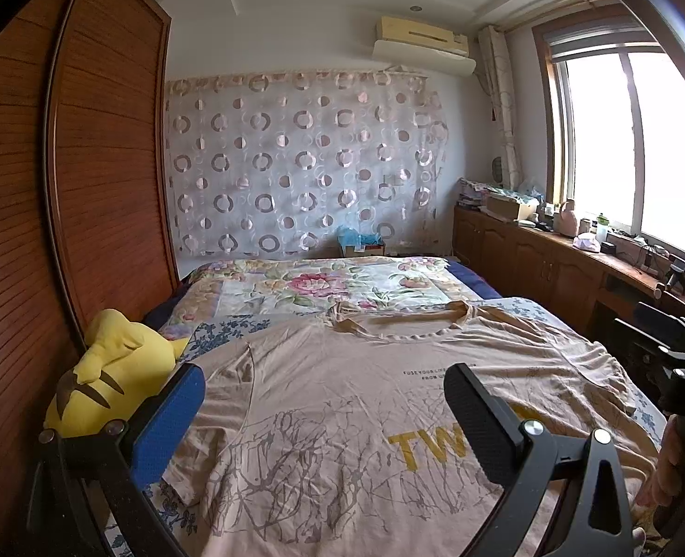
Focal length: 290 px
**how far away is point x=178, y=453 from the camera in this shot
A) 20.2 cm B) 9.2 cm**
A) 20.2 cm

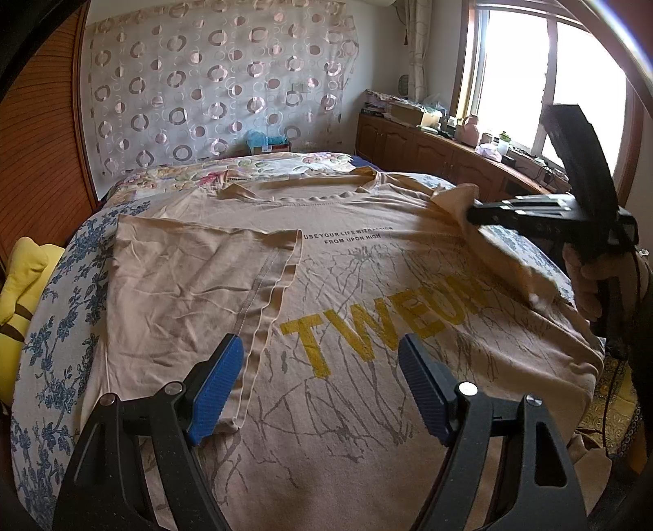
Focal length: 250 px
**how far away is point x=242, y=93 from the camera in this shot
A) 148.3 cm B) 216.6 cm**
A) 148.3 cm

